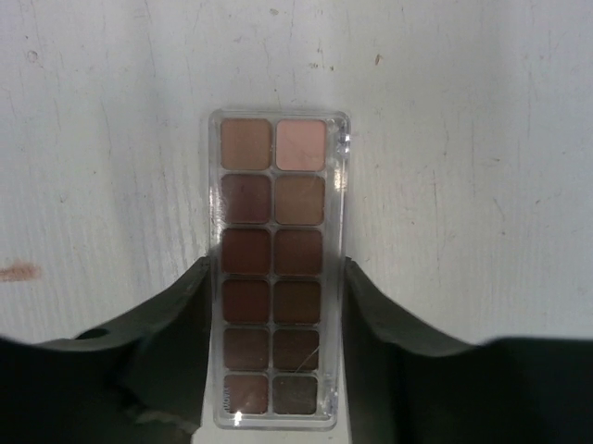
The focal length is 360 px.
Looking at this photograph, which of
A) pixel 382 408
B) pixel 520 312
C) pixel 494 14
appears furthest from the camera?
pixel 520 312

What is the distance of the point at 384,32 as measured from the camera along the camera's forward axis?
0.14 m

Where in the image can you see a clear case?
[275,185]

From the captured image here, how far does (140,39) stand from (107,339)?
4.57 inches

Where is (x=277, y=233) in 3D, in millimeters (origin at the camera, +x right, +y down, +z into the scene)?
(-7, 2, 136)

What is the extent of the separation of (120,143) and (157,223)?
0.03 m

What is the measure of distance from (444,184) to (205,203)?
96mm

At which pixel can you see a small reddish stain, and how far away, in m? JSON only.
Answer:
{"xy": [18, 273], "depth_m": 0.149}

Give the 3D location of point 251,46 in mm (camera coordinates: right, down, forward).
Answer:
(-17, -68, 135)

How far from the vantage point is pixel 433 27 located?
0.441ft

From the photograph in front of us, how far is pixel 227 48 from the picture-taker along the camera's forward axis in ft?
0.44

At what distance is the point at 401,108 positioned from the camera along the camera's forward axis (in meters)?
0.14

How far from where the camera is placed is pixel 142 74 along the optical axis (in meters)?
0.14

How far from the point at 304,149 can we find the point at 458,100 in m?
0.06

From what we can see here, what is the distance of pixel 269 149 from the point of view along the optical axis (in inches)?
5.26

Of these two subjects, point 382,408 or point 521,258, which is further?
point 521,258

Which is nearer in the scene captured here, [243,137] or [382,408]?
[382,408]

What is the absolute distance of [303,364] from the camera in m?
0.14

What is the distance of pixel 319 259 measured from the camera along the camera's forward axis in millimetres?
138
